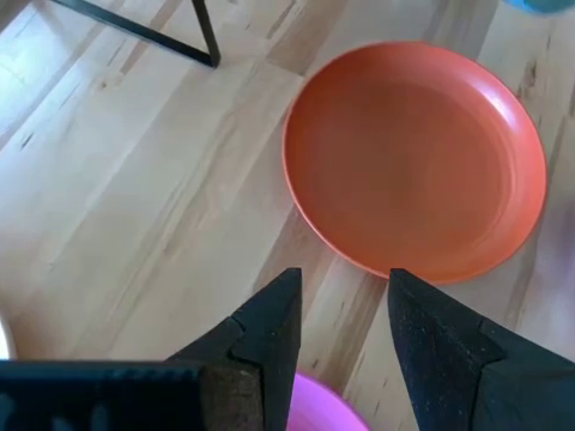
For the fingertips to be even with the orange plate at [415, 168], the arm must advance 21.0 centimeters.
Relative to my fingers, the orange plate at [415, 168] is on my right.
